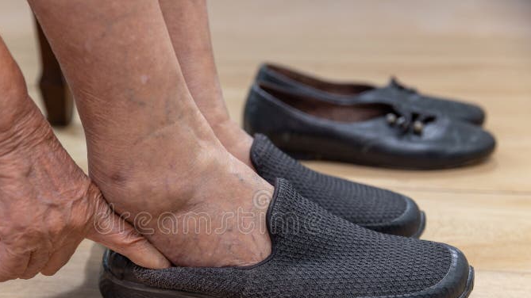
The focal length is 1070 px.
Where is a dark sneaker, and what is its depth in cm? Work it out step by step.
Location: (306, 284)
Endpoints: (100, 284), (471, 280)
Apparent size = sqrt((471 - 100)^2 + (284 - 280)^2) = 371 px
Actual size: about 25.3 cm
Depth = focal length * actual size / apparent size = 1070 * 25.3 / 371 = 73.0 cm
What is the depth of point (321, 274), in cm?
72.6
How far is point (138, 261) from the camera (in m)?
0.741
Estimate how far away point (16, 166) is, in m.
0.678
